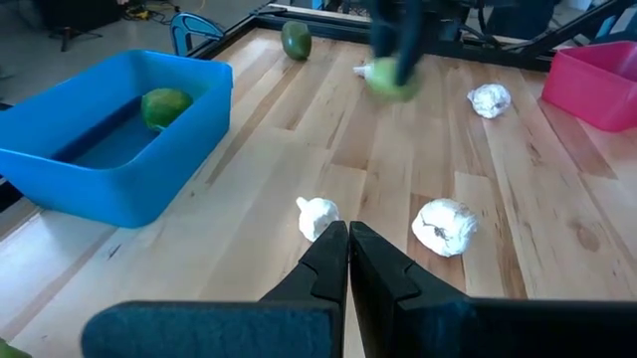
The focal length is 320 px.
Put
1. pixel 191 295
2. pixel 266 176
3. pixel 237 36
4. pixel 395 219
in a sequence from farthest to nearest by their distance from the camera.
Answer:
pixel 237 36 > pixel 266 176 > pixel 395 219 > pixel 191 295

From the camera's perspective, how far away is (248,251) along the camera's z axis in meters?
0.243

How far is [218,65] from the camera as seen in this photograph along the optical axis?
0.331 meters

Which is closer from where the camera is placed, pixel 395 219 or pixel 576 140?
pixel 395 219

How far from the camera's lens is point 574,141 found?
1.293 ft

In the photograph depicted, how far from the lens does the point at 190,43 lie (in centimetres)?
54.7

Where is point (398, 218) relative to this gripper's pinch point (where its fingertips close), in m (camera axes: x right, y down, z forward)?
(0.057, 0.013, 0.170)

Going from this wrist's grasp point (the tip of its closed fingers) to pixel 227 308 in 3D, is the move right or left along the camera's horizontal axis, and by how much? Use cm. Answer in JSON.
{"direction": "left", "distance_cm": 2.0}

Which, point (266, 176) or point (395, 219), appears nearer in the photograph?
point (395, 219)

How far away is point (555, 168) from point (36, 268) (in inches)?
18.81

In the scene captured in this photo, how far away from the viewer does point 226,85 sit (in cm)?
32.2

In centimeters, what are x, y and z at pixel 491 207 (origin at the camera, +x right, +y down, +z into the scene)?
(15.8, 2.4, 29.7)

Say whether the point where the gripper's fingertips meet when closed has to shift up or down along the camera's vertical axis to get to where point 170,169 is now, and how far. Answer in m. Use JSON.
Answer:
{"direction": "up", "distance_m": 0.029}

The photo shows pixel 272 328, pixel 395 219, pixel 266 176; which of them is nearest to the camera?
pixel 272 328

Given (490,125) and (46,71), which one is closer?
(490,125)

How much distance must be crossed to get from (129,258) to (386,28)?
0.304 m

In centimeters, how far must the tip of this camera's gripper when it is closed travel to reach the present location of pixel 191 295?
15.3

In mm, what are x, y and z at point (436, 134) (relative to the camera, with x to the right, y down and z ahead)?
(138, -56, 384)

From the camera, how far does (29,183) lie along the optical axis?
0.233 metres

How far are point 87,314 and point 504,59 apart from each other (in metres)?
0.667

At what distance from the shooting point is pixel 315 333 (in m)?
0.035

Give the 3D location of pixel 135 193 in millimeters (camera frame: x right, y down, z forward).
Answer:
(-132, 8, 229)

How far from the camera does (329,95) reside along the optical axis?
0.441m

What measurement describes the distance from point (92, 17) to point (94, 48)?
588mm

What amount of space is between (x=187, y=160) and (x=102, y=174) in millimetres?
83

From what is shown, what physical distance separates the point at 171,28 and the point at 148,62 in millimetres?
235

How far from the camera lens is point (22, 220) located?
0.250 meters
